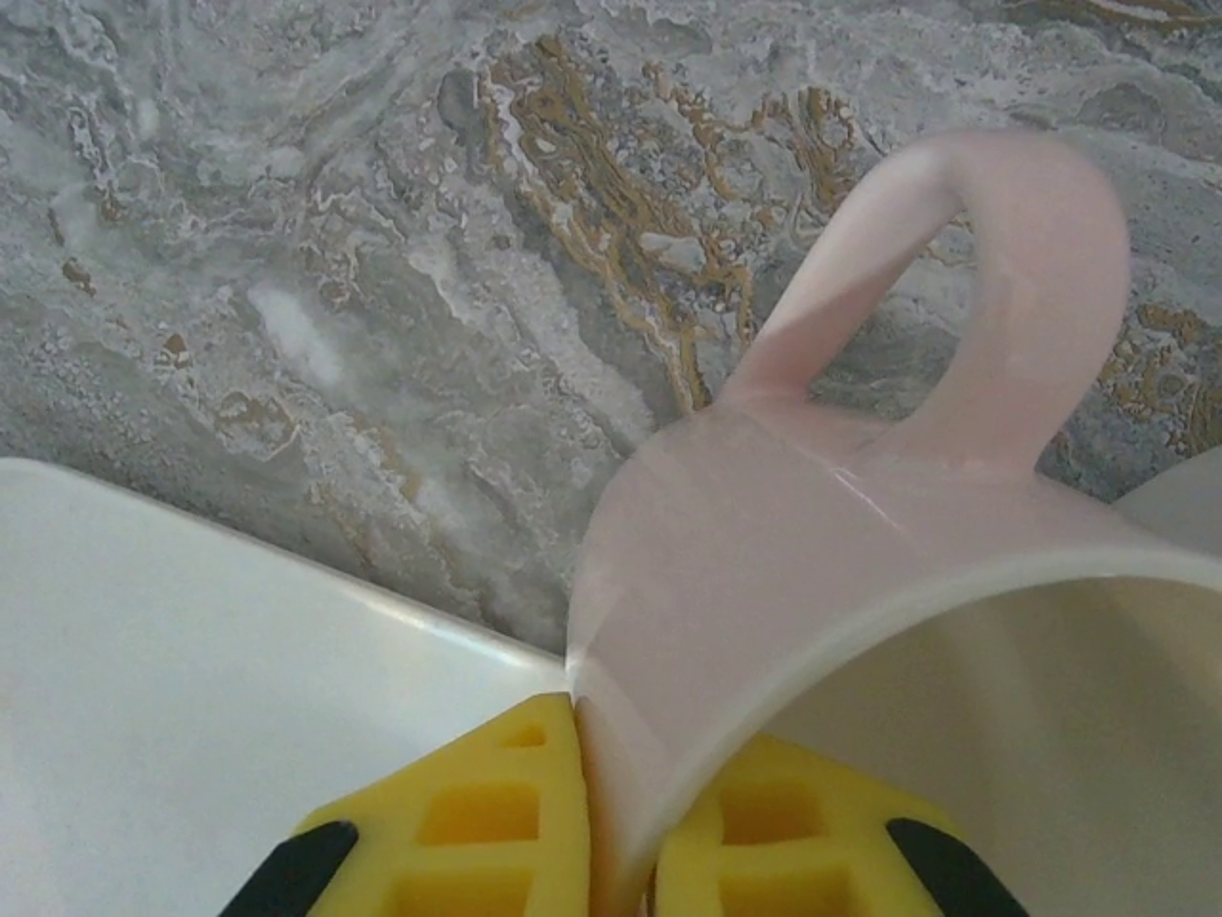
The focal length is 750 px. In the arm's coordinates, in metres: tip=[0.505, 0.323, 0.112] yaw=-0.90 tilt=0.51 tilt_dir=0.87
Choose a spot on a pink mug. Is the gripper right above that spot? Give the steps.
Pink mug: pixel (783, 533)
Going straight down, the gripper lands at: (622, 741)
Offset right in the picture ≈ 0.019 m
Offset up in the picture ≈ 0.026 m
Picture right, in the arm's axes = (cos(yaw), sin(yaw)) = (cos(-0.90), sin(-0.90)) = (0.622, -0.783)
Picture up, in the arm's axes = (-sin(yaw), cos(yaw)) = (0.783, 0.622)
Move = offset right × picture right + offset up × picture up = 0.019 × (0.622, -0.783) + 0.026 × (0.783, 0.622) = (0.032, 0.001) m
Goal = tip + move = (0.505, 0.323) + (0.032, 0.001) = (0.537, 0.324) m
Length of the move = √(0.032² + 0.001²) = 0.032 m
Lined up (within 0.02 m)? 0.032 ≥ 0.02, so no
